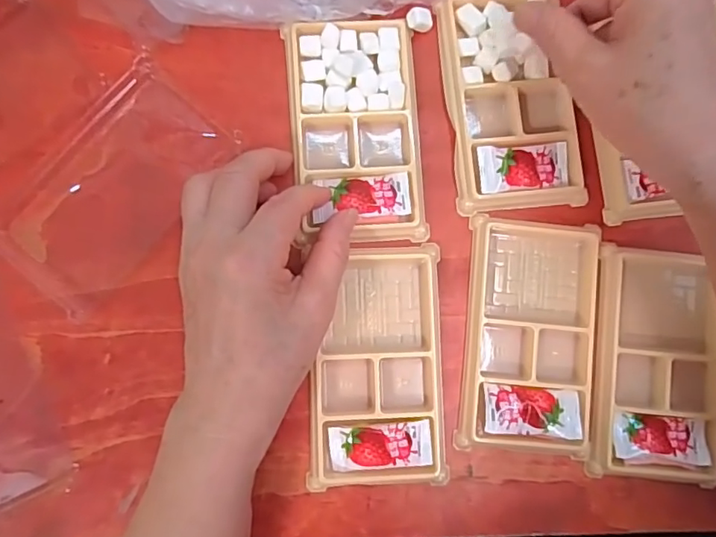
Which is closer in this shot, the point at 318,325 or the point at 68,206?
the point at 318,325

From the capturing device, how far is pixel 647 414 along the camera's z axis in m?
0.312

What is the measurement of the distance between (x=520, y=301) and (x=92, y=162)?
0.273 m

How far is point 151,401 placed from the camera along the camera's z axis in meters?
0.304

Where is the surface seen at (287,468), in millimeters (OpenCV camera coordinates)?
(-41, 116, 308)

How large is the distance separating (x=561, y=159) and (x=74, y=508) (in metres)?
0.345

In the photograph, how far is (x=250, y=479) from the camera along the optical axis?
26.2cm

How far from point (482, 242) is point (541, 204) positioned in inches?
1.79

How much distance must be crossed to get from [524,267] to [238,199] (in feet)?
0.583

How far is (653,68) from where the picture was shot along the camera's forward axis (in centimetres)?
23.6

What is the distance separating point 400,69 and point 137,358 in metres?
0.230

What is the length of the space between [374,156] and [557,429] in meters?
0.193

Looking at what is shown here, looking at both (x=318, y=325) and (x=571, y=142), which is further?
(x=571, y=142)

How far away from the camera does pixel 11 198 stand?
1.020ft

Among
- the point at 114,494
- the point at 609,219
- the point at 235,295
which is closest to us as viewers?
the point at 235,295

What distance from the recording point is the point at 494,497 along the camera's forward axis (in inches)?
12.27

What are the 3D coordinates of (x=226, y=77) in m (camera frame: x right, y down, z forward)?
(-0.081, -0.117, 0.327)

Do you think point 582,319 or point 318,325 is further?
point 582,319

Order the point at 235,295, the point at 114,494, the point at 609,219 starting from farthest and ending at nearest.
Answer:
the point at 609,219 → the point at 114,494 → the point at 235,295

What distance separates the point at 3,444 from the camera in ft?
0.967

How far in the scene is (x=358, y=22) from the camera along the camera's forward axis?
32.3 cm

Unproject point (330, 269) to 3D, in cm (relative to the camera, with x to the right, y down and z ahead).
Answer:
(-1.4, 0.1, 28.0)

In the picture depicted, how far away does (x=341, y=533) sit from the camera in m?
0.305
